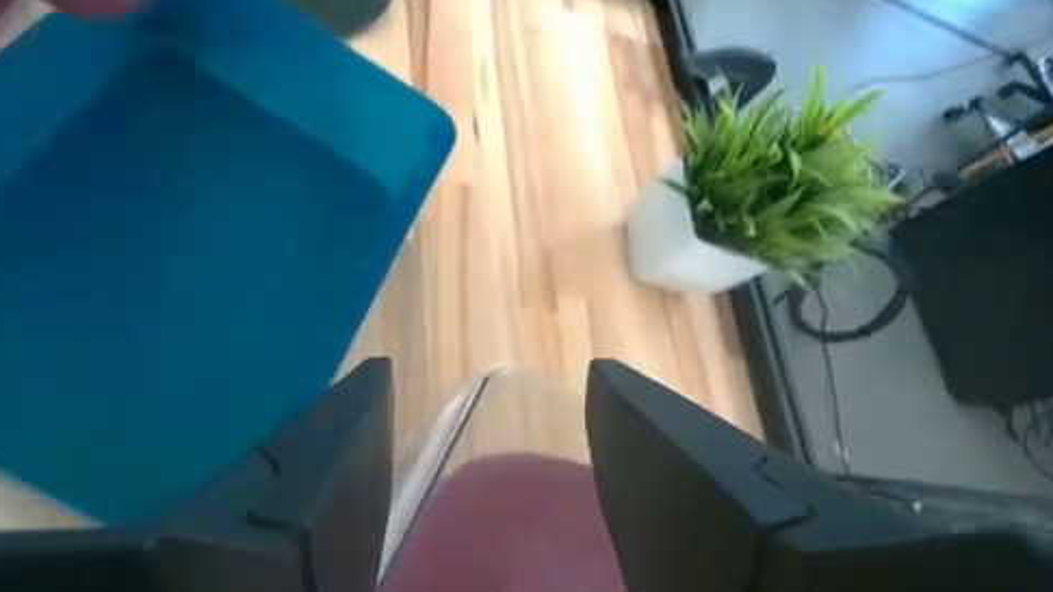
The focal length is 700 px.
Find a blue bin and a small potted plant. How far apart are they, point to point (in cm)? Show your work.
Blue bin: pixel (79, 278), depth ≈ 32.6 cm
Small potted plant: pixel (772, 196), depth ≈ 39.5 cm
Offset across the image ≈ 36.0 cm
Depth offset = 39.5 - 32.6 = 6.9 cm
Total distance = √(offset across the image² + depth offset²) = √(36.0² + 6.9²) = 36.7 cm
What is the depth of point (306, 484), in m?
0.065
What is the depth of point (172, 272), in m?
0.347
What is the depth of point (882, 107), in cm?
274.9
